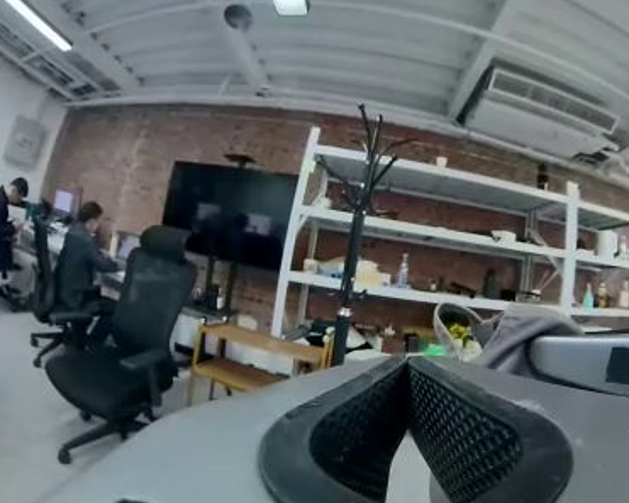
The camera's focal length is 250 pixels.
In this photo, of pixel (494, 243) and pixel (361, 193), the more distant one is pixel (494, 243).
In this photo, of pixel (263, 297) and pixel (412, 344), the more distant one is pixel (263, 297).
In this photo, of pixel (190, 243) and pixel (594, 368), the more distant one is pixel (190, 243).
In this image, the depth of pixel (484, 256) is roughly 1.91 m.
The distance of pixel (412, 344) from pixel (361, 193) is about 1.12 m.
